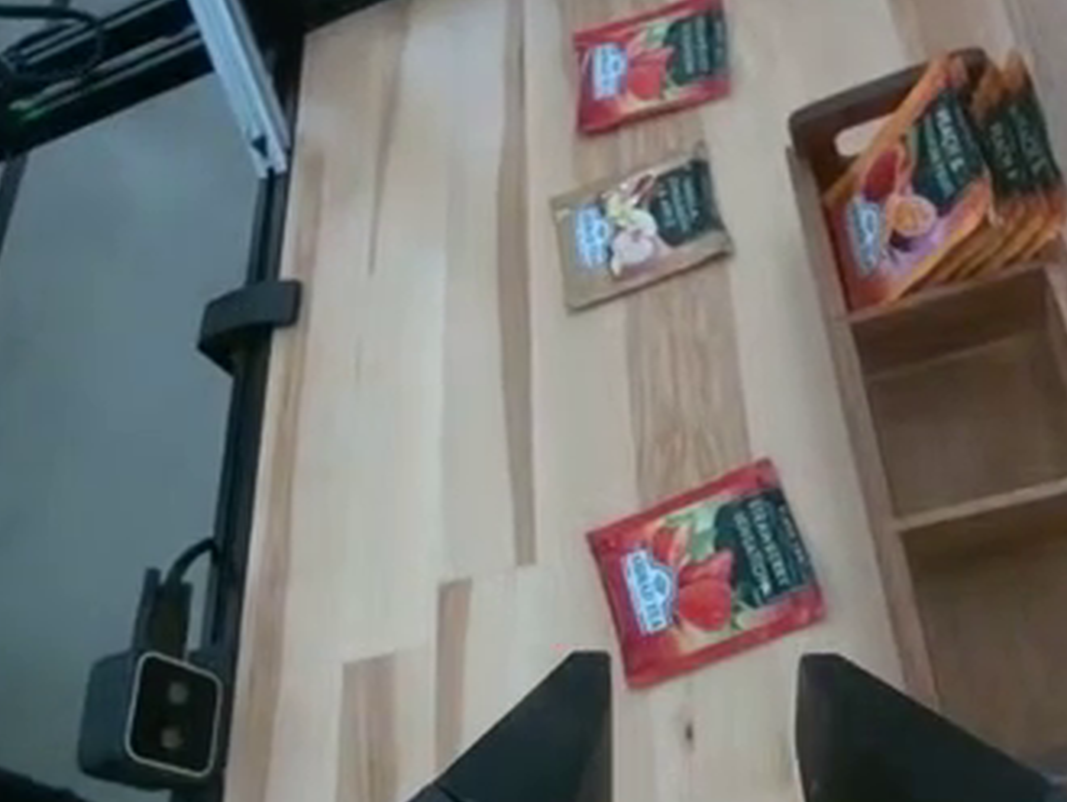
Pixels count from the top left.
If you were moving the wooden tray seen at (1042, 603) instead, would you move it left or right, as the camera sees it, to put it dead centre? Return JSON.
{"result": "left"}

Sweeping sideways from the photo's centre, which direction gets you to the edge without ever passing the red sachet seen at (706, 561), right or left? Return JSON.
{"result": "left"}

